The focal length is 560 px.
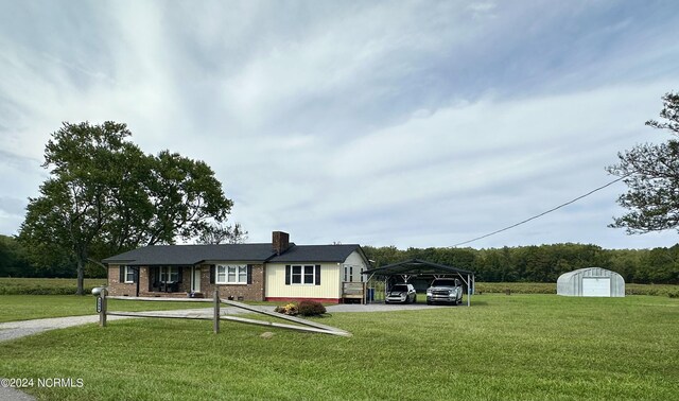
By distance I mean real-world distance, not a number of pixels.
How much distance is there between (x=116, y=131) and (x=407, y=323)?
4074 cm

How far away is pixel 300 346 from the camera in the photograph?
1156 cm

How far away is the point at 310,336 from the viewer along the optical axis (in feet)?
41.4

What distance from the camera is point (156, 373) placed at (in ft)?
28.9

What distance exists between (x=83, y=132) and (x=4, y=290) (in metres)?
14.2

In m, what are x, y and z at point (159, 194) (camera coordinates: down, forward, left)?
(-0.54, 51.44, 16.63)

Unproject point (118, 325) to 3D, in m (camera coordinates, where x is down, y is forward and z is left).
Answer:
(3.30, 14.71, 5.85)

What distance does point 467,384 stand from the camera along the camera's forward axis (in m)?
8.22

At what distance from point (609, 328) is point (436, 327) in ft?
16.5

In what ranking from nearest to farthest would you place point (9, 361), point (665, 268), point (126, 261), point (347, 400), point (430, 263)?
point (347, 400) < point (9, 361) < point (430, 263) < point (126, 261) < point (665, 268)

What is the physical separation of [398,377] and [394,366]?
82 cm

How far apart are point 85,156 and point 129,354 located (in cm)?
4057

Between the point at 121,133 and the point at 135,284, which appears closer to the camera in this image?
the point at 135,284

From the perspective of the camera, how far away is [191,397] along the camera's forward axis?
7.15 meters

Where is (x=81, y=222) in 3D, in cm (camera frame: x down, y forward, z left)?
(182, 4659, 2164)

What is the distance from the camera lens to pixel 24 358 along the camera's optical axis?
10508 mm

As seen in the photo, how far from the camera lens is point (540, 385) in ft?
26.7

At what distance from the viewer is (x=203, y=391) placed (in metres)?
7.50

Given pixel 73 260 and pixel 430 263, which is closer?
pixel 430 263

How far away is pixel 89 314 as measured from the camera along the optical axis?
1962 cm

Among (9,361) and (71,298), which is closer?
(9,361)

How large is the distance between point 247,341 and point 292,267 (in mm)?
21885

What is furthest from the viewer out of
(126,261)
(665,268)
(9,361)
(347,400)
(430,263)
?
(665,268)
